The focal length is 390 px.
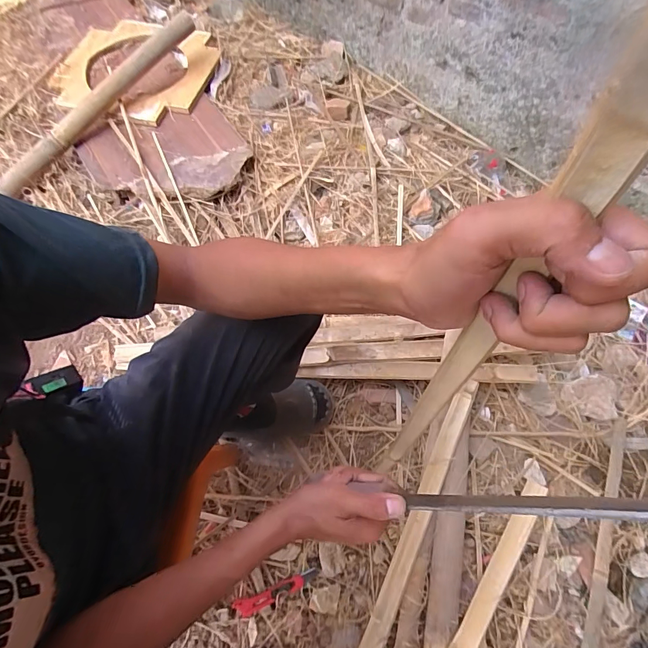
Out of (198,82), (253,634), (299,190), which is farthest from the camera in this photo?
(198,82)

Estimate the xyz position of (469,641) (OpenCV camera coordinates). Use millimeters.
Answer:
(253, 551, 674)

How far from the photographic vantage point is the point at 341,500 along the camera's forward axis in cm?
38.0

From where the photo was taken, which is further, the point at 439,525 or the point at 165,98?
the point at 165,98

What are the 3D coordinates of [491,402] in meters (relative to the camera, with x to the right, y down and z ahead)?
(0.400, 0.189, 0.929)

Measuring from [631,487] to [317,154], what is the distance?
3.754 feet

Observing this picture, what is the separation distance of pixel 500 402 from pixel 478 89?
2.935 ft

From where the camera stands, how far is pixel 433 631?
702mm

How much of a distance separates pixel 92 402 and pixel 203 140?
2.874 ft

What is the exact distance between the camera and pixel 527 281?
0.19 m

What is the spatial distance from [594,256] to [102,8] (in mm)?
1822

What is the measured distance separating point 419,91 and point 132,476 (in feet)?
4.39

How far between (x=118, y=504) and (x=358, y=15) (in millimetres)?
1470

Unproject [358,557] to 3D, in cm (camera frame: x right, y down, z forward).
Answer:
(7.1, 48.7, 81.0)

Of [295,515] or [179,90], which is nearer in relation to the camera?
[295,515]

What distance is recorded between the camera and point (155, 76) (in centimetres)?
119.9

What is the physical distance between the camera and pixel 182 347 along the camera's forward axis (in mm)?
495

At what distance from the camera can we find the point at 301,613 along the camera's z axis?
746mm

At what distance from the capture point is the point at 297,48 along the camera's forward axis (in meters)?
1.34

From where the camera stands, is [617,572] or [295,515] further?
[617,572]

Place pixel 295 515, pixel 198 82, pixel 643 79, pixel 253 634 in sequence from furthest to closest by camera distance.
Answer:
1. pixel 198 82
2. pixel 253 634
3. pixel 295 515
4. pixel 643 79

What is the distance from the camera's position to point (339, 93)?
1279 millimetres

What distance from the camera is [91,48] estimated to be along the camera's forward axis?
49.66 inches
